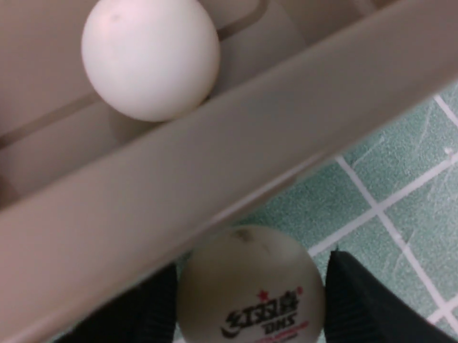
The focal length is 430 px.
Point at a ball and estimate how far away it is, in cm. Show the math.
Location: (252, 292)
Opposite edges: (178, 284), (322, 284)
Size in the image = 322 − 178 = 144 px
Actual size ≈ 3.6 cm
Distance = focal length × actual size / size in the image = 430 × 3.6 / 144 = 10.8 cm
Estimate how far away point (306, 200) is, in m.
0.148
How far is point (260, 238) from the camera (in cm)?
10.8
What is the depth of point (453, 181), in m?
0.158
